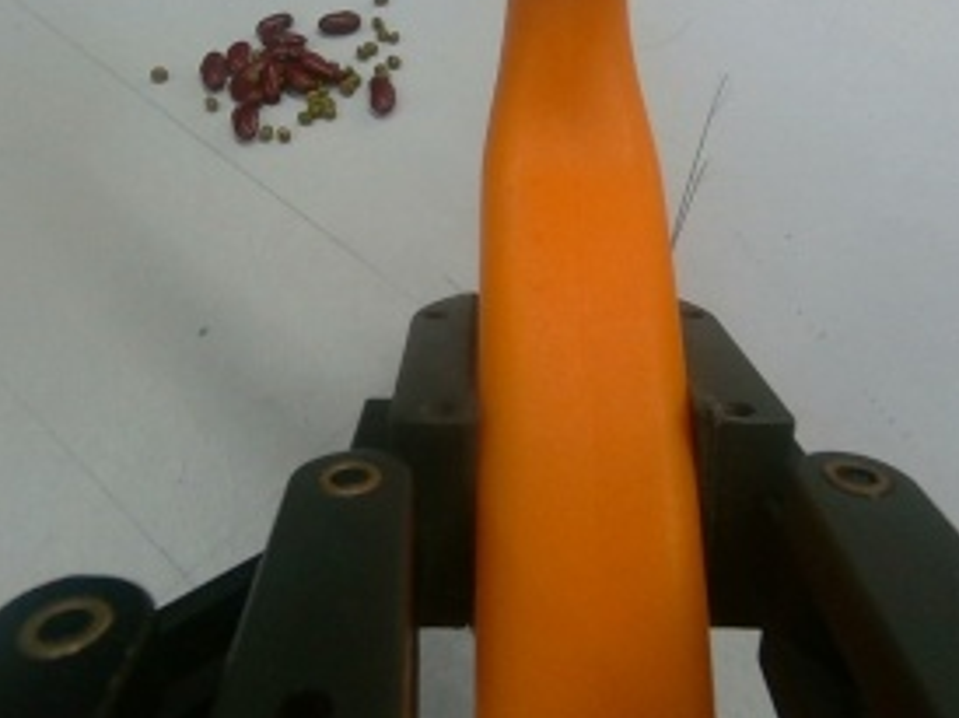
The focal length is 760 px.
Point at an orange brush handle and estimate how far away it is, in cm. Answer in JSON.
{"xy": [589, 597], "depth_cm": 7.2}
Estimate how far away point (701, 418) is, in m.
0.080
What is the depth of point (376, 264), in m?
0.228
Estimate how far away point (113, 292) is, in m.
0.217
